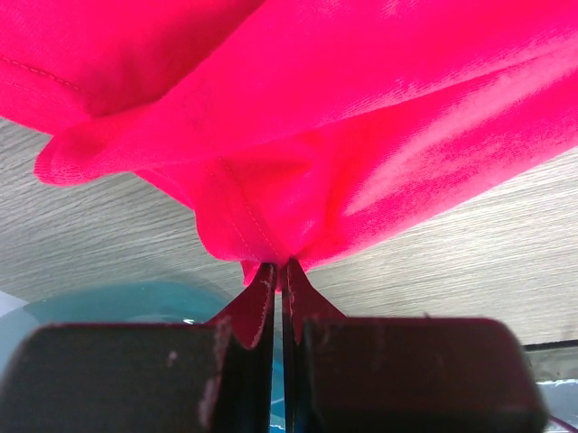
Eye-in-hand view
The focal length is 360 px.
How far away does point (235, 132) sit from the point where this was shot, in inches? approx. 4.5 inches
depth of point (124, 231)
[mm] approx. 190 millimeters
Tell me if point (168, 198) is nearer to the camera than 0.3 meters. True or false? true
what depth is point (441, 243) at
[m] approx. 0.191 meters
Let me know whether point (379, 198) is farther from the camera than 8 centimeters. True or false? true
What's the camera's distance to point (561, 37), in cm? approx. 9.4 centimeters
